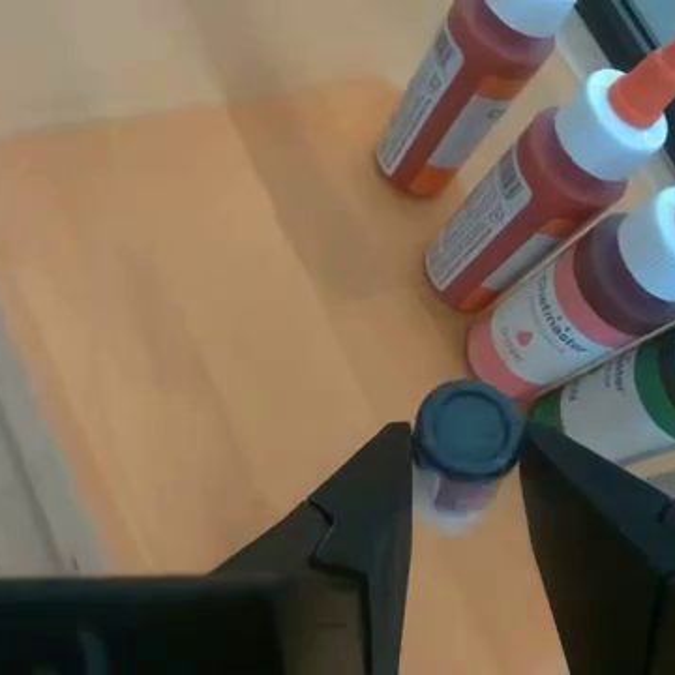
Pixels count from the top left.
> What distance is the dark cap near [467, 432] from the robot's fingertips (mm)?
6 millimeters
